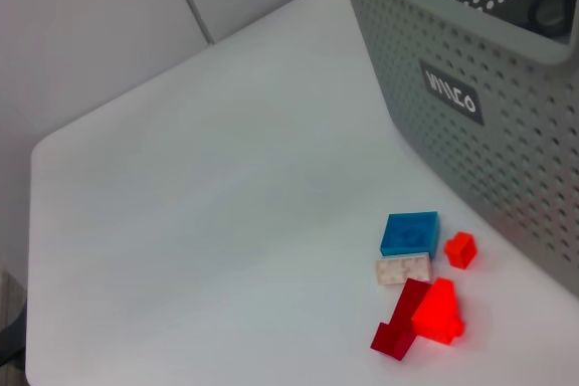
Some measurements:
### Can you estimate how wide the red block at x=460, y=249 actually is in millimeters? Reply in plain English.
Probably around 19 mm.

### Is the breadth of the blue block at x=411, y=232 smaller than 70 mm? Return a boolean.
True

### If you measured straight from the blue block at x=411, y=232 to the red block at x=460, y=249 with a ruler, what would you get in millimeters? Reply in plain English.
~38 mm

